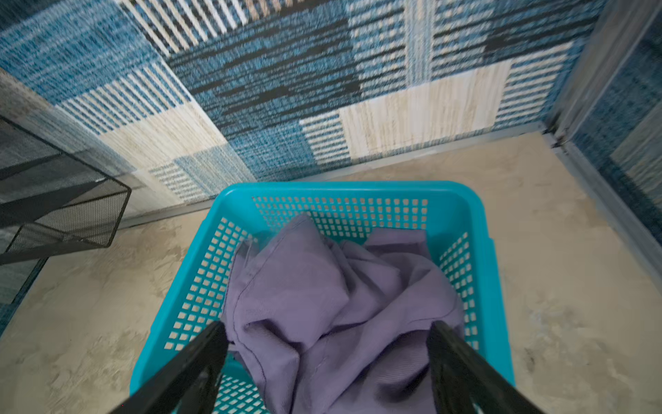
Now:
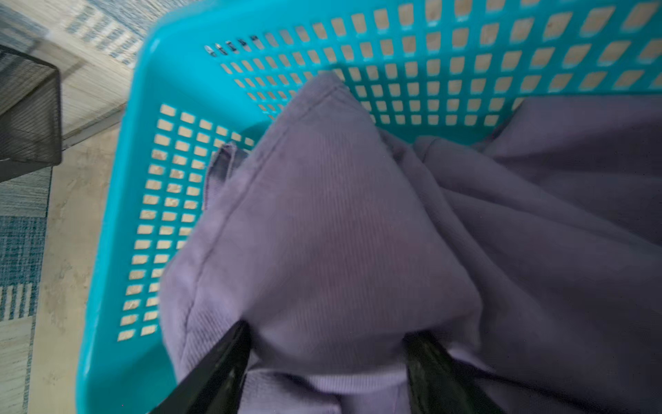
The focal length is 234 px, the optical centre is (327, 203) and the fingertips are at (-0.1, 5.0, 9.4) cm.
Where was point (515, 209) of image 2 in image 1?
[370, 263]
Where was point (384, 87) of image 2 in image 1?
[326, 219]
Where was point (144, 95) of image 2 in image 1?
[216, 213]
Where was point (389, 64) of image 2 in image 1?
[328, 212]
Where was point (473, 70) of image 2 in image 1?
[357, 217]
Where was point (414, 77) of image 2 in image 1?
[337, 217]
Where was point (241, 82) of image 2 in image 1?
[262, 211]
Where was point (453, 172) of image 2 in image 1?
[351, 252]
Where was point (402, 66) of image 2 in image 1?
[332, 213]
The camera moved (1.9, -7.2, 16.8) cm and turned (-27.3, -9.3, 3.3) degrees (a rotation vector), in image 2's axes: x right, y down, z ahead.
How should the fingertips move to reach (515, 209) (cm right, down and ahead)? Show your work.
In image 1: (370, 263)
Lens distortion: small
Without the rotation = (370, 263) rotated by (27.3, 9.3, -3.3) degrees = (412, 145)
Shift in x = 412 - 515 = -103 px
Pixels from centre = 412 - 327 = 85 px
Depth = (focal length · move right - pixels from centre · move ahead) / shift = (234 · 1.9 - 85 · 16.8) / (-103) = (444.6 - 1428) / (-103) = -983.4 / (-103) = 9.5 cm
Right of the camera = (x - centre x) · depth / focal length = (515 - 327) · 9.5 / 234 = 7.6 cm
Down from the camera = (y - centre y) · depth / focal length = (209 - 203) · 9.5 / 234 = 0.2 cm
Offset = (right, down, depth) - fingertips = (7.6, 0.2, 9.5) - (-0.1, 5.0, 9.4) = (7.7, -4.8, 0.1) cm
Between the fingers? no
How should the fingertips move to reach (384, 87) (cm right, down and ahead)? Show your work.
In image 1: (326, 219)
Lens distortion: small, but non-square pixels can throw off triangulation
Depth ≈ 14.0 cm
Right of the camera ≈ 3.4 cm
Down from the camera ≈ -6.5 cm
Offset = (right, down, depth) - fingertips = (3.4, -6.5, 14.0) - (-0.1, 5.0, 9.4) = (3.5, -11.5, 4.6) cm
Between the fingers? no
